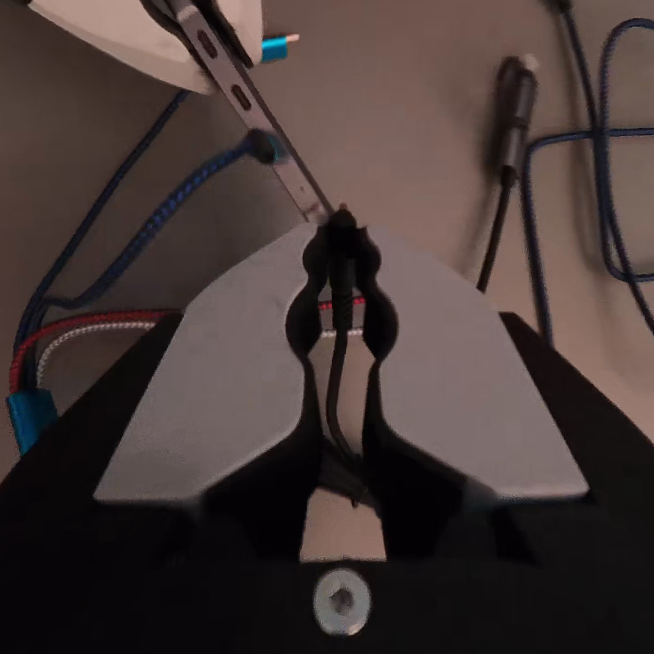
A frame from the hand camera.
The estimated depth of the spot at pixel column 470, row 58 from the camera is 21.8 cm.
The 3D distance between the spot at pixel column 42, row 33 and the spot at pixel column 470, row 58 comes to 19.3 cm.
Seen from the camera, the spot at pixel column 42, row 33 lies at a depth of 20.2 cm.
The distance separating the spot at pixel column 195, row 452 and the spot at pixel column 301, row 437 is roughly 1.5 cm.
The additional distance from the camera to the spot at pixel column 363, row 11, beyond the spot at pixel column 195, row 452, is 14.0 cm.
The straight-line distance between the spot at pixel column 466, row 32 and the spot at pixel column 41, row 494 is 24.5 cm.
